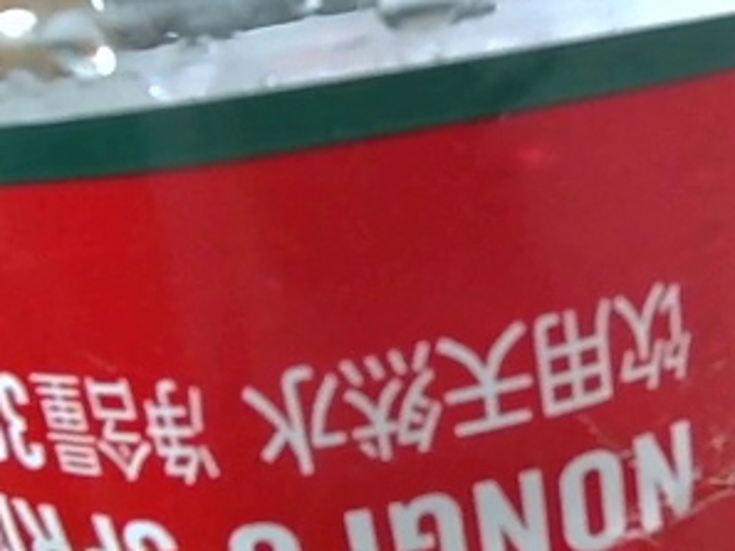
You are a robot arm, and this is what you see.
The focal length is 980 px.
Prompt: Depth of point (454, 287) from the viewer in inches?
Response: 1.7 inches

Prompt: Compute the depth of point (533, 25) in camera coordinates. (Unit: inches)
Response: 1.7 inches

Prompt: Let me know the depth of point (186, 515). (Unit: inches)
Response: 1.8 inches

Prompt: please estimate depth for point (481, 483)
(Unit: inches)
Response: 1.8 inches

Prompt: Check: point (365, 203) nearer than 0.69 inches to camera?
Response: No

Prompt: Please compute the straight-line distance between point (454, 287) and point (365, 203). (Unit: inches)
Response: 0.2 inches

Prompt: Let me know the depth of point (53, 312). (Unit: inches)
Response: 1.9 inches

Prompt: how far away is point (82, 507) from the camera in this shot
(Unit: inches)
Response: 1.9 inches

